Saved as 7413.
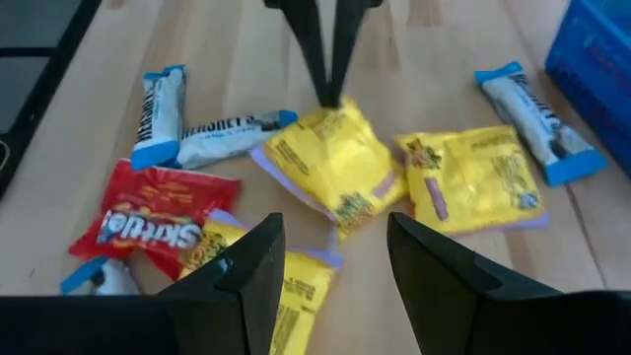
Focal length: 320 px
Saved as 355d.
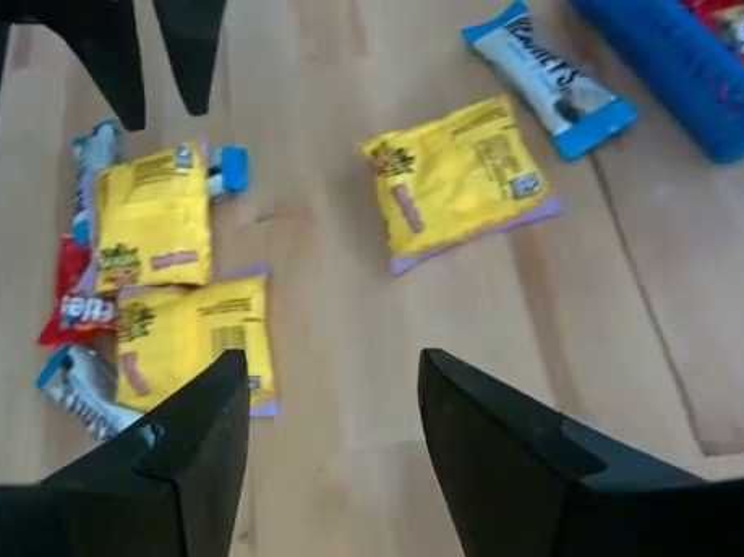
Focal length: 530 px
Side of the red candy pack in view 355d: left.
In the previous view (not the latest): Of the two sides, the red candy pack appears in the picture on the left.
